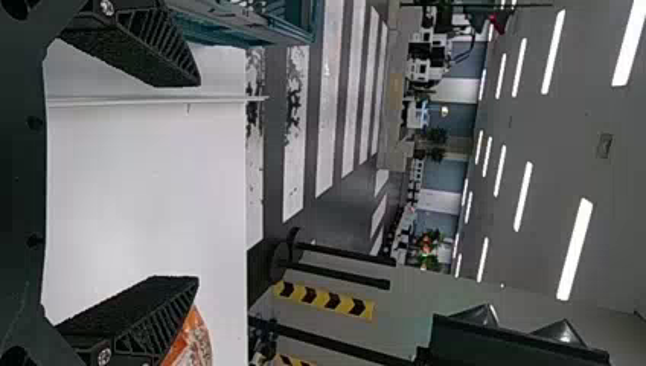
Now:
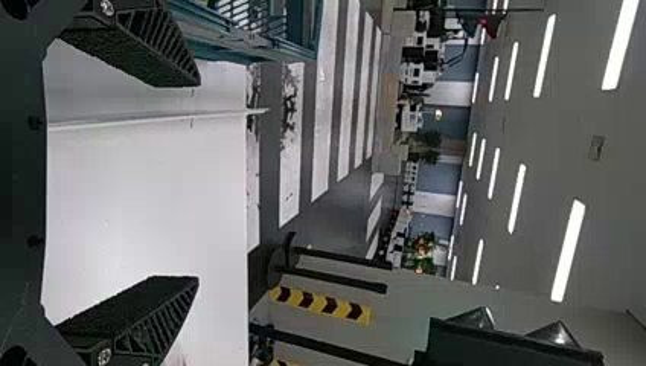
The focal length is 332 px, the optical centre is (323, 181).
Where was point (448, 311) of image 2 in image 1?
[451, 308]
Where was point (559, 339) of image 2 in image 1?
[565, 337]
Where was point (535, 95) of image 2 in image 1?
[543, 92]
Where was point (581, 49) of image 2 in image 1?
[591, 45]
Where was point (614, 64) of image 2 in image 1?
[625, 60]
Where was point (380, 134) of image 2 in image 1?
[385, 131]
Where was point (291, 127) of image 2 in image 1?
[296, 122]
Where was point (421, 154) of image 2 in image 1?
[427, 151]
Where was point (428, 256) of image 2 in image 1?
[433, 254]
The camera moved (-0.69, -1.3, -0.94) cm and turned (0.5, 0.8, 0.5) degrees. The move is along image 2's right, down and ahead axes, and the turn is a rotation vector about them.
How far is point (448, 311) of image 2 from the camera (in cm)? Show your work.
Same point in image 1: (451, 308)
Lens distortion: small
With the camera's turn undone = (451, 308) rotated by (-0.5, -0.8, -0.5) degrees = (447, 310)
Shift in x = 447 − 448 = -1 px, too small to triangulate
Estimated depth ≈ 247.1 cm
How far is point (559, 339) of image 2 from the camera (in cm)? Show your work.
Same point in image 1: (565, 337)
Lens distortion: small
With the camera's turn undone = (565, 337) rotated by (-0.5, -0.8, -0.5) degrees = (560, 337)
Shift in y = 337 − 339 = -2 px, too small to triangulate
Estimated depth ≈ 155.8 cm
